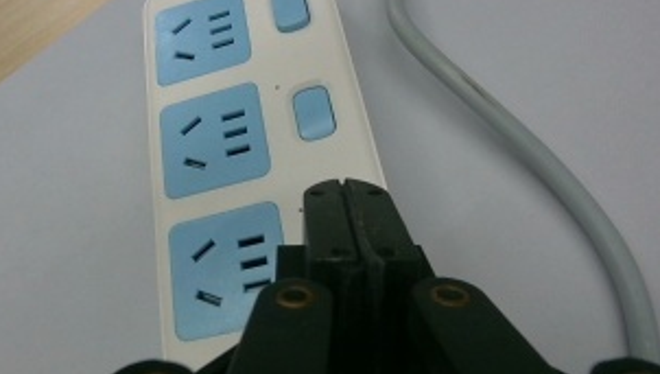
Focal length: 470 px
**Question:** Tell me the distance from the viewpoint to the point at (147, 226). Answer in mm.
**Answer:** 174 millimetres

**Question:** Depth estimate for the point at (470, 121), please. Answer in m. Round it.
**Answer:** 0.17 metres

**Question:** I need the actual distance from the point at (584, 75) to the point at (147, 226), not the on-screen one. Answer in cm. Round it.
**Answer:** 17 centimetres

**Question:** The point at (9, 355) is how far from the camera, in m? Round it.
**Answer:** 0.16 metres

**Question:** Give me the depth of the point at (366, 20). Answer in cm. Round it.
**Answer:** 19 centimetres

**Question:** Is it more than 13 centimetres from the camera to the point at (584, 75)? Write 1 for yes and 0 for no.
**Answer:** 1

